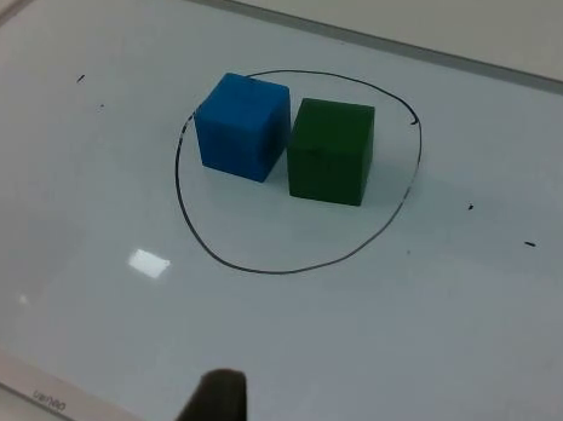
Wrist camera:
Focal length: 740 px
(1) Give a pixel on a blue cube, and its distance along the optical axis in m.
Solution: (241, 127), 0.488 m
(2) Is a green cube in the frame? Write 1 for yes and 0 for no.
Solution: 1
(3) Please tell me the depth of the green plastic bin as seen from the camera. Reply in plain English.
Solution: There isn't a green plastic bin in this view.
